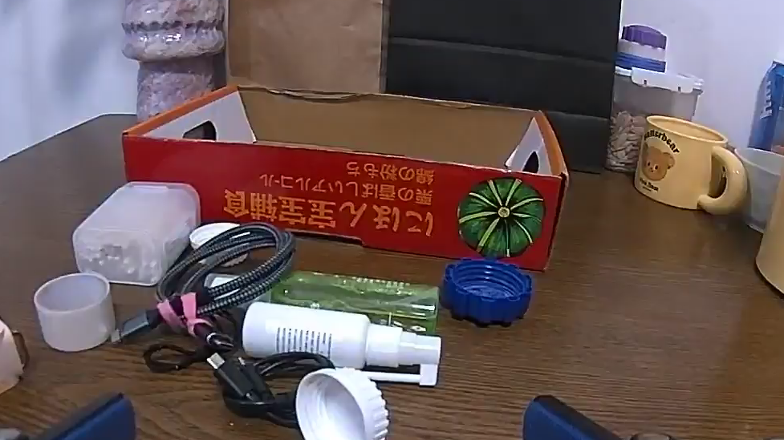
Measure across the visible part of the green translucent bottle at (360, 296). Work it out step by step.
Real size ≈ 8.7 cm
Edge pixels: (281, 280), (439, 312)
Size in pixels = √((439 − 281)² + (312 − 280)²) = 161 px
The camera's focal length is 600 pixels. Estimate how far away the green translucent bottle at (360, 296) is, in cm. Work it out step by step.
Distance = focal length × real size ÷ size in pixels = 600 × 8.7 ÷ 161 = 32.4 cm
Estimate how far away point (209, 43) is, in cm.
71.3
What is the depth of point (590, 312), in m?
0.36
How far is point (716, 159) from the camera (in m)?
0.52
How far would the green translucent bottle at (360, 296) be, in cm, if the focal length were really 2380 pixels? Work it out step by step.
Distance = focal length × real size ÷ size in pixels = 2380 × 8.7 ÷ 161 = 128.6 cm
